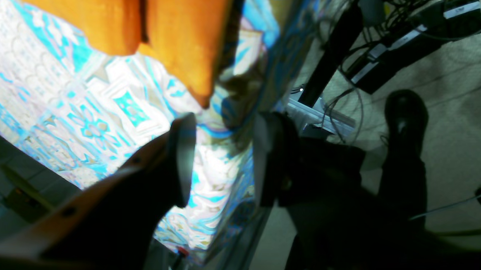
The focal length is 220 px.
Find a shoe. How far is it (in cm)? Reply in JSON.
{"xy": [405, 108], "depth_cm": 73.0}
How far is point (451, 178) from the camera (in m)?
0.853
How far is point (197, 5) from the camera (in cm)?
8.5
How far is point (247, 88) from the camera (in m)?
0.118
